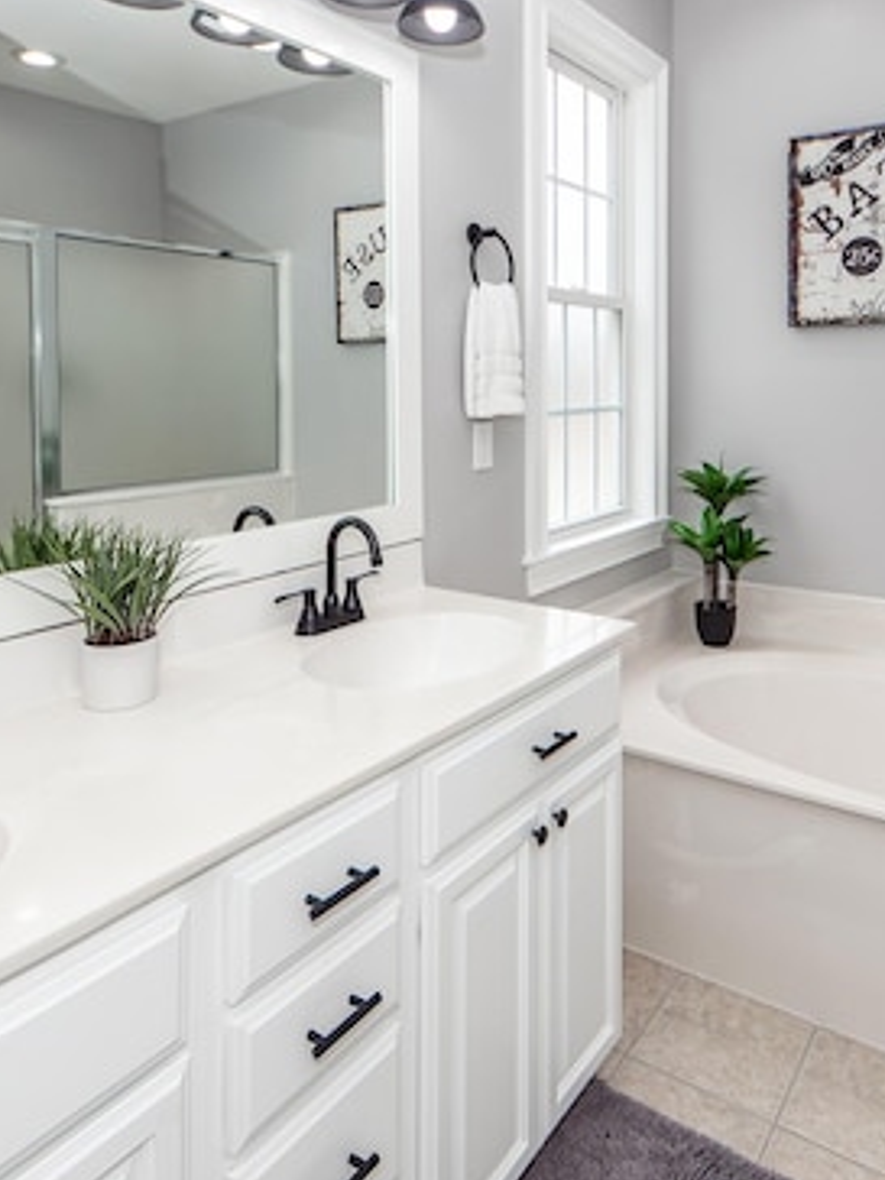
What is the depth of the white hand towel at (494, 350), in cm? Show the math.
Endpoints: (494, 281), (494, 419)
Real span ≈ 31.7 cm
Apparent span = 419 − 281 = 138 px
Focal length ≈ 920 px
Distance from the camera = focal length × real span ÷ apparent span = 920 × 31.7 ÷ 138 = 211.3 cm
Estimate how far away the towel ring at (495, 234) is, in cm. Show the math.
Endpoints: (475, 222), (475, 283)
Real span ≈ 14.3 cm
Apparent span = 283 − 222 = 61 px
Distance from the camera = focal length × real span ÷ apparent span = 920 × 14.3 ÷ 61 = 215.7 cm
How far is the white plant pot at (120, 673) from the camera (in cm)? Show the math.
Endpoints: (80, 673), (161, 673)
Real span ≈ 11.3 cm
Apparent span = 161 − 80 = 81 px
Distance from the camera = focal length × real span ÷ apparent span = 920 × 11.3 ÷ 81 = 128.3 cm
